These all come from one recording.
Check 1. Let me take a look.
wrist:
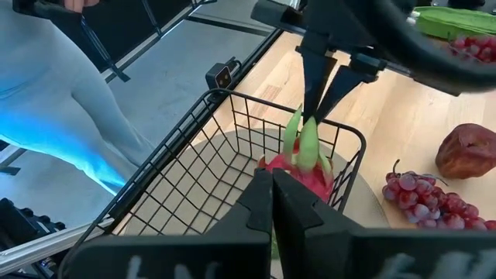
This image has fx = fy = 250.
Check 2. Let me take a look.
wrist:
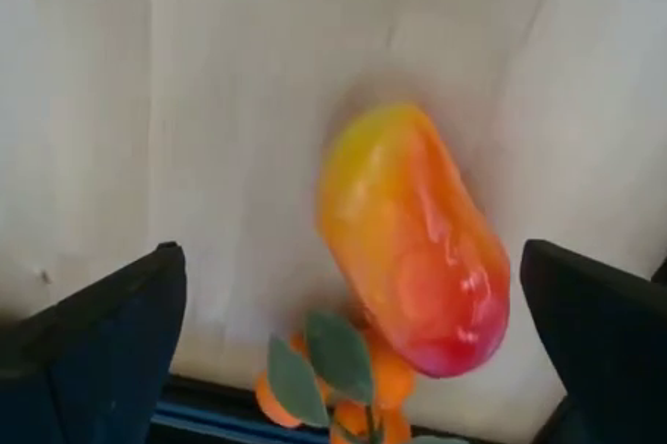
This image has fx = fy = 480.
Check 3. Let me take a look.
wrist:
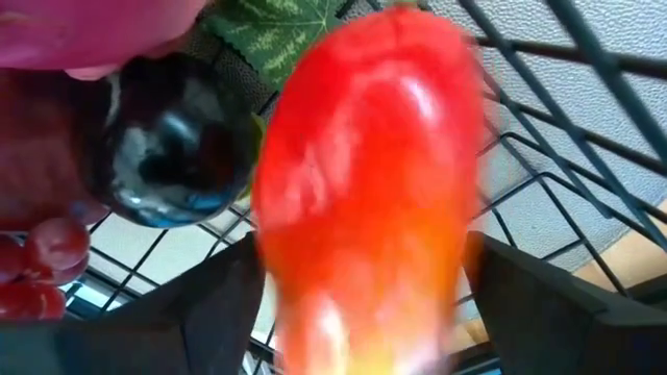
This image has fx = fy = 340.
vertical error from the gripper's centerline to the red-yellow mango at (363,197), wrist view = up: 24 mm
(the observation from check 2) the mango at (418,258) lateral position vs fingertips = right: 33 mm
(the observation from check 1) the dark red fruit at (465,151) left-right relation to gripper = right
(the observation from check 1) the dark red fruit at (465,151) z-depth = 306 mm
